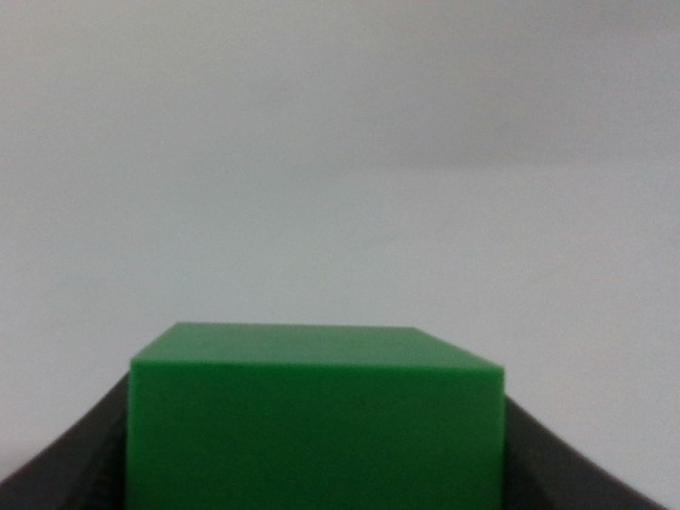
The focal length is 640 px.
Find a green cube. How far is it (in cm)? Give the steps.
Pixel: (295, 417)
Edge pixels: (129, 416), (503, 416)
Apparent size = 503 - 129 = 374 px
Actual size: about 5.6 cm
Depth = focal length * actual size / apparent size = 640 * 5.6 / 374 = 9.6 cm
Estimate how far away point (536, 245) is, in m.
0.243
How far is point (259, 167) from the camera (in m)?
0.240
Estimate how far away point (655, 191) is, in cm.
24.5
